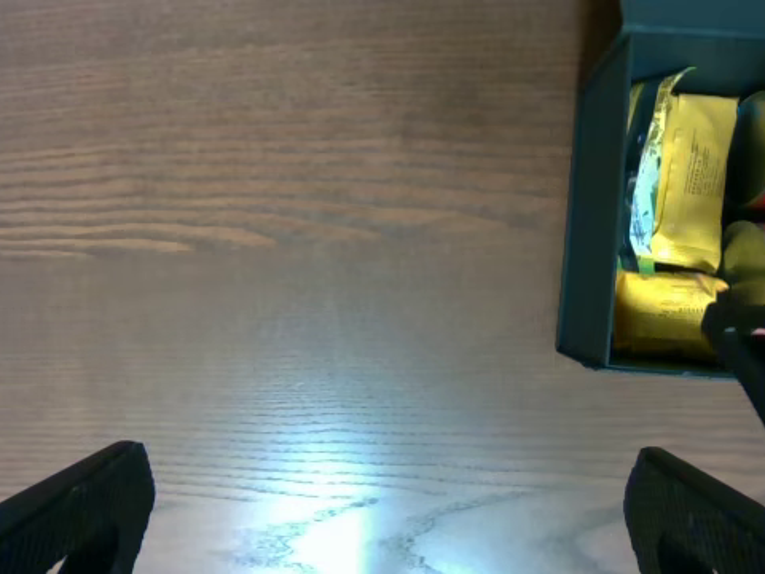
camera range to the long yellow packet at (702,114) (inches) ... 12
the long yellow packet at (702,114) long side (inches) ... 4
